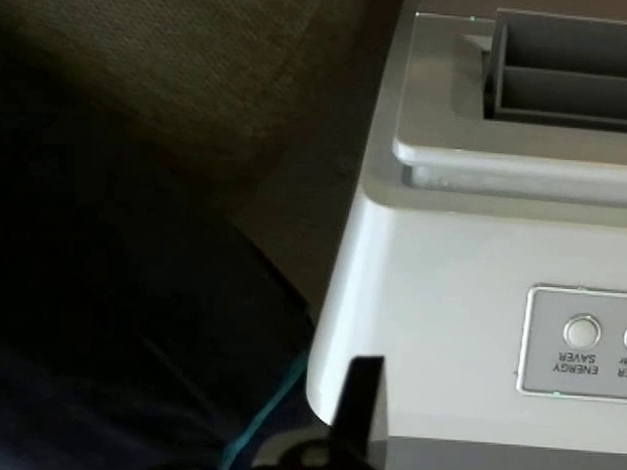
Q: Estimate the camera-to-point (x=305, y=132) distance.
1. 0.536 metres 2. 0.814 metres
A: 1
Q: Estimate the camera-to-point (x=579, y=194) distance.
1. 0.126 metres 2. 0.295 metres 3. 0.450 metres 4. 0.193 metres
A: 2
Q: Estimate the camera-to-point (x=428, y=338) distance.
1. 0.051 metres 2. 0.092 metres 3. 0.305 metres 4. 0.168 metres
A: 3
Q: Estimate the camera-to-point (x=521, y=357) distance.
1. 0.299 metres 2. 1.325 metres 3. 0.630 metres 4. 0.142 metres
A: 1
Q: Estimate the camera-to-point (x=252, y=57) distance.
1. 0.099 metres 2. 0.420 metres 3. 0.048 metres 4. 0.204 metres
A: 2
